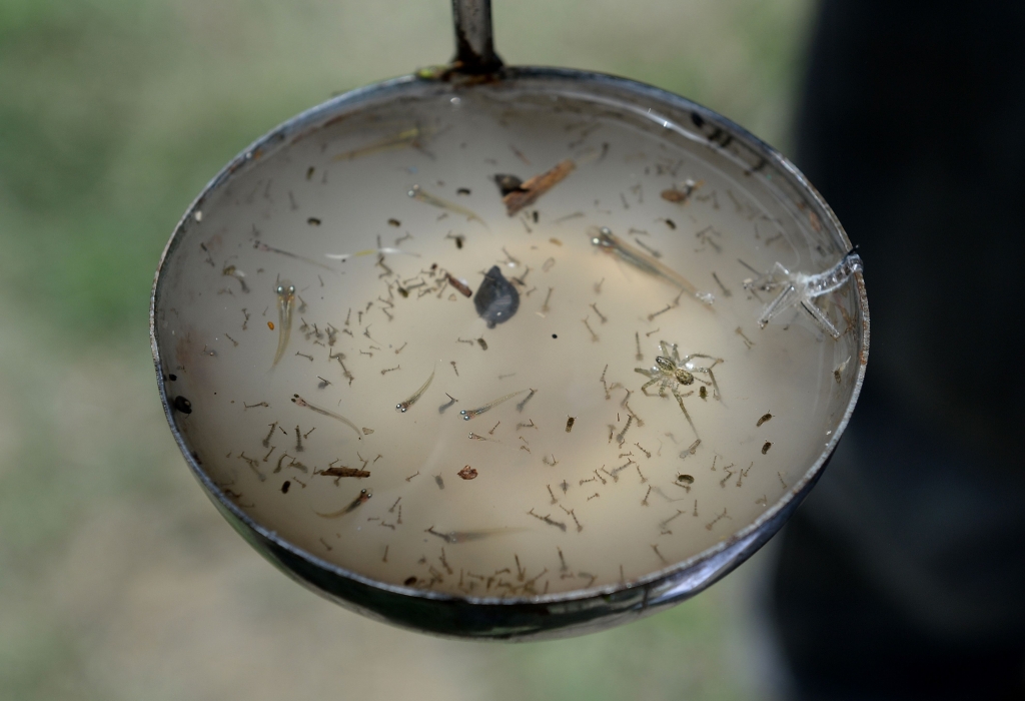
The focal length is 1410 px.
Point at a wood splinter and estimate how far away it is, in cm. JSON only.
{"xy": [531, 186], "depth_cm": 28.1}
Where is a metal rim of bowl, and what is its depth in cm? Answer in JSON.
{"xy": [545, 605], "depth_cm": 21.0}
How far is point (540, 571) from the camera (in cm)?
23.2
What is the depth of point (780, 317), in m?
0.258
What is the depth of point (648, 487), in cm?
24.1
